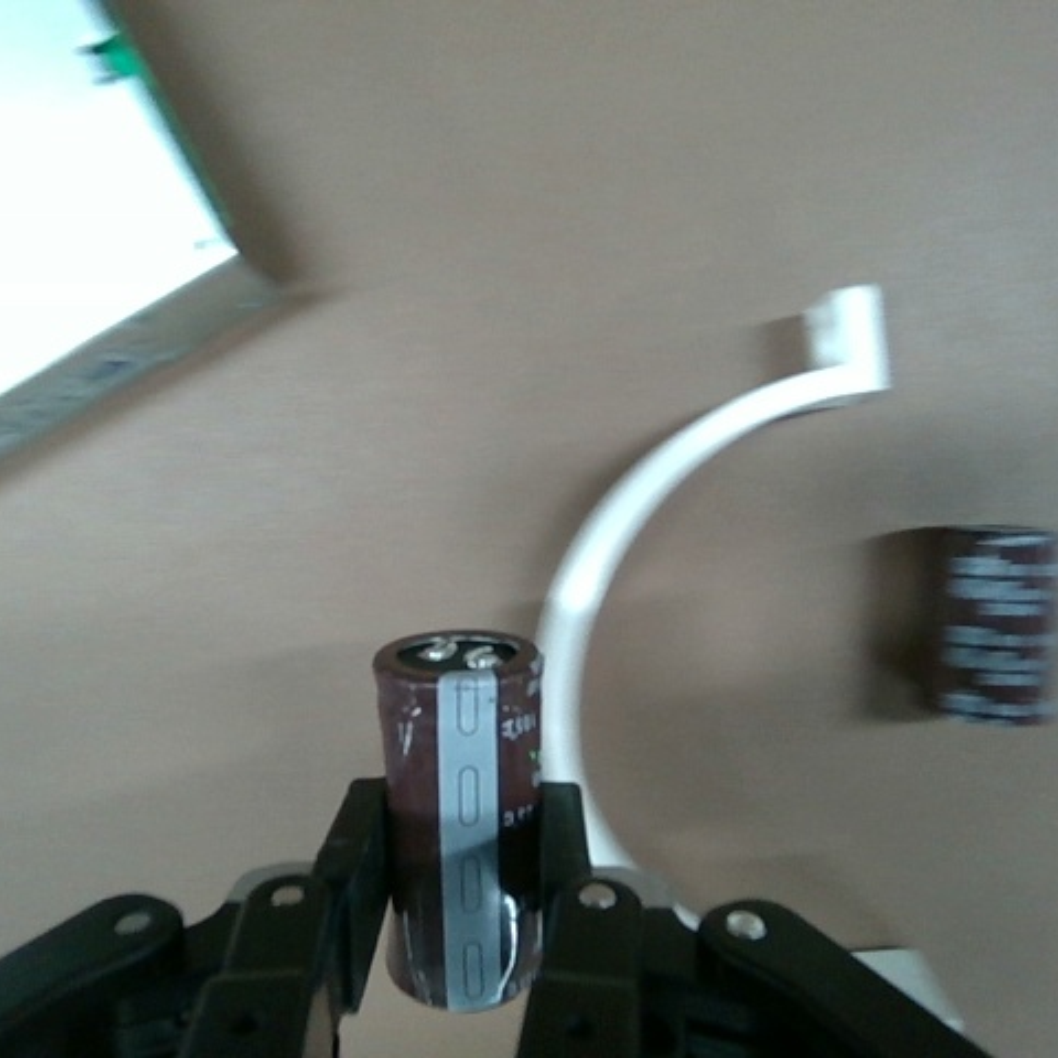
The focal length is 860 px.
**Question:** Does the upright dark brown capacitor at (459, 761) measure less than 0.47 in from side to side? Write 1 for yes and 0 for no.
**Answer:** 0

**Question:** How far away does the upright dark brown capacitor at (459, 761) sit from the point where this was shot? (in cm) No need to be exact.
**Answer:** Roughly 14 cm from the viewpoint.

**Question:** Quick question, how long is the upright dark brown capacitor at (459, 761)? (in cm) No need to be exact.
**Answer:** Roughly 7 cm at its longest.

